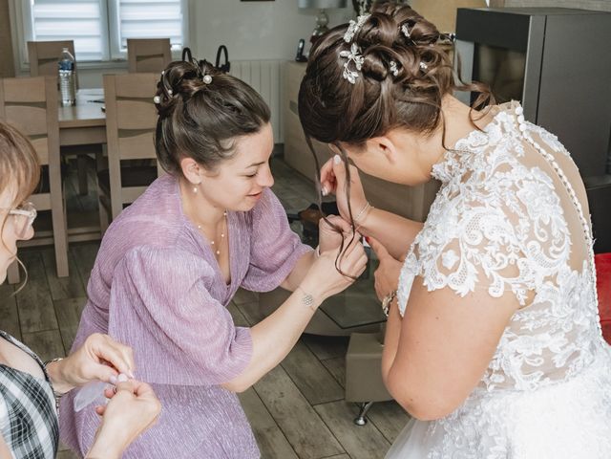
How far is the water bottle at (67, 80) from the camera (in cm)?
450.4
